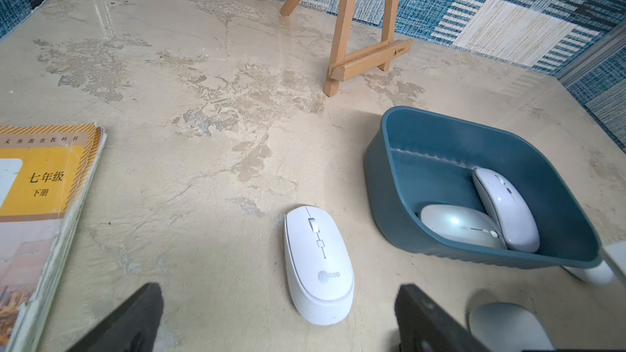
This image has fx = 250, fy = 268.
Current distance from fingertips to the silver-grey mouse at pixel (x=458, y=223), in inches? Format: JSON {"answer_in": 10.5}
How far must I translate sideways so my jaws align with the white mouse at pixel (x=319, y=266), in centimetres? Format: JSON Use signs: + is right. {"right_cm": 3.2}
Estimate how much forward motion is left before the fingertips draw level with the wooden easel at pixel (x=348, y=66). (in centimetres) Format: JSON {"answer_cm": 28.6}
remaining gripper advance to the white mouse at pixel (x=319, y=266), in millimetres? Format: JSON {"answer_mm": 84}
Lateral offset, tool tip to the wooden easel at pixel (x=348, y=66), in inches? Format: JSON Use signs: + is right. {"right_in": 3.6}
